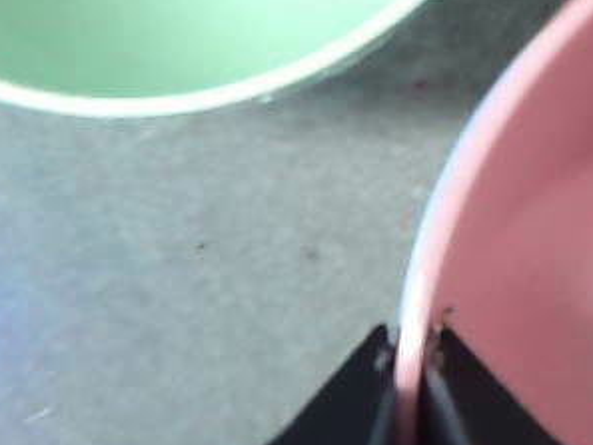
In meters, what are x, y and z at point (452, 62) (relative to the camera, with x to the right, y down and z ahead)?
(0.036, -0.037, 0.206)

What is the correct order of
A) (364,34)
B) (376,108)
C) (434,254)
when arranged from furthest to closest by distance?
(376,108) → (364,34) → (434,254)

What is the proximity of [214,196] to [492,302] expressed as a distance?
91mm

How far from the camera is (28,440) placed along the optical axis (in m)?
0.232

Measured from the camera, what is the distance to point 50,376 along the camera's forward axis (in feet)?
0.754

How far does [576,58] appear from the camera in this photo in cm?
11.8

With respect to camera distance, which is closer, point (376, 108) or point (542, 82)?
point (542, 82)

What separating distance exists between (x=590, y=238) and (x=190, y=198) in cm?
10.1

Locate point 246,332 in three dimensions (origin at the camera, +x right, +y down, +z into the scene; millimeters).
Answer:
(-12, 26, 219)

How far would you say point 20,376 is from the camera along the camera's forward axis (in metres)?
0.231

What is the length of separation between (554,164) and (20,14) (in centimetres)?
10.5

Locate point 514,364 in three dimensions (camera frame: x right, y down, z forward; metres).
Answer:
(0.036, 0.024, 0.149)

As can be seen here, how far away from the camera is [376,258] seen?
213 millimetres

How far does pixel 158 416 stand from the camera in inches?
8.86

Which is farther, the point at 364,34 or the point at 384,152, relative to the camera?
the point at 384,152

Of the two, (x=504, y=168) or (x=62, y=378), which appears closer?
(x=504, y=168)

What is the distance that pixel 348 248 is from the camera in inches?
8.41

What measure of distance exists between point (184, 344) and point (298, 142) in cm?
5.6

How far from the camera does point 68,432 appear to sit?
230mm

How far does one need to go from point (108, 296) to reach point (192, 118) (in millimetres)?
47

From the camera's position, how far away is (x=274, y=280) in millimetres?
217

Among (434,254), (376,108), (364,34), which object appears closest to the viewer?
(434,254)
